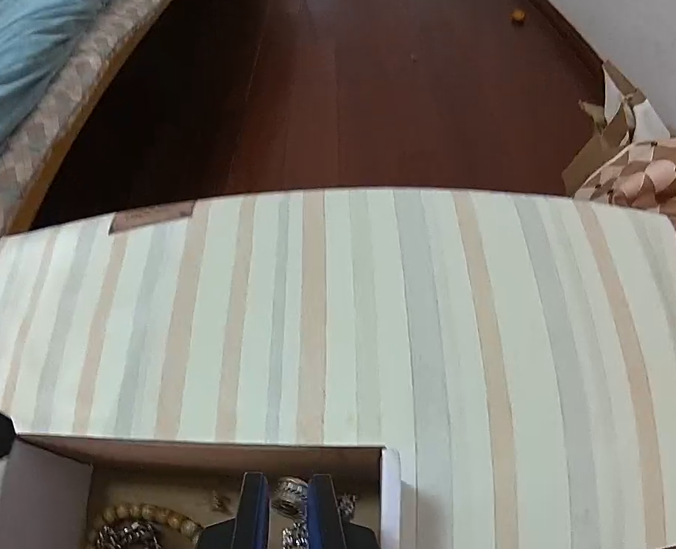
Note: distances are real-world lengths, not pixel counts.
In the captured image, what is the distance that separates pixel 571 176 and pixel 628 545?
2.267 feet

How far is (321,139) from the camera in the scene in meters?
1.038

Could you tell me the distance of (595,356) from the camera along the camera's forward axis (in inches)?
8.56

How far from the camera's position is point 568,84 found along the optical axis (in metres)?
1.083

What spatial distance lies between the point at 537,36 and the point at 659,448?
1.467 m

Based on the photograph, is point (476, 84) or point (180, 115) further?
point (180, 115)

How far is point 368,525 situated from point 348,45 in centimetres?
138.8

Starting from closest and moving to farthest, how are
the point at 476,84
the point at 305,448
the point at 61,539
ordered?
the point at 305,448 → the point at 61,539 → the point at 476,84

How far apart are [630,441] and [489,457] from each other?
0.268ft

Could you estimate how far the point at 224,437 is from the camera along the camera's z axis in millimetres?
221

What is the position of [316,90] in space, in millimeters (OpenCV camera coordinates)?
(-46, -501, 1160)

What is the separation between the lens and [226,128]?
44.44 inches

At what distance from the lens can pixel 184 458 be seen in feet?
0.551

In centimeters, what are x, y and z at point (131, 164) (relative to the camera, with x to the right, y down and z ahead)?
(-54.2, -32.1, 112.2)

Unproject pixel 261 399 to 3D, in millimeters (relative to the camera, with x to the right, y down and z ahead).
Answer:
(-40, 65, 230)

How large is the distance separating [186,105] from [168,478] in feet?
4.100

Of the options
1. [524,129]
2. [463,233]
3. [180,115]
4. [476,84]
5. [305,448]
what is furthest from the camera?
[180,115]

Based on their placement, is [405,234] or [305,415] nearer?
[305,415]

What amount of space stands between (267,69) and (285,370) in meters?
1.253

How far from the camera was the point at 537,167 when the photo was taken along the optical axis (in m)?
0.914

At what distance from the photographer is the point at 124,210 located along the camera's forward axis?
1022 mm

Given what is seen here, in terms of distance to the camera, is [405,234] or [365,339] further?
[405,234]

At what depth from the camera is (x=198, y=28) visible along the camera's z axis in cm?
158.9
